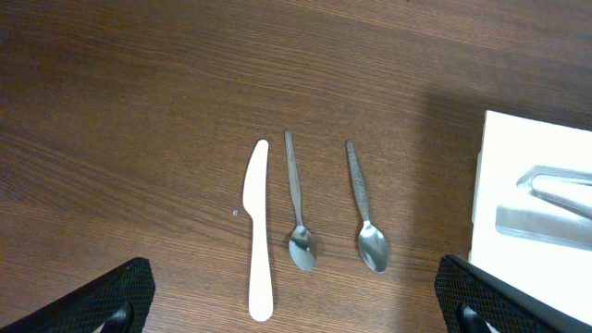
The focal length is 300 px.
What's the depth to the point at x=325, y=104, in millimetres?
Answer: 326
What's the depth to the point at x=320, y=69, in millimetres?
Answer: 334
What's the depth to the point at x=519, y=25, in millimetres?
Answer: 355
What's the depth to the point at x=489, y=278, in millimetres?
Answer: 75
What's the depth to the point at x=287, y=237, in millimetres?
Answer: 298
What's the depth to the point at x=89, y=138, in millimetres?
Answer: 308
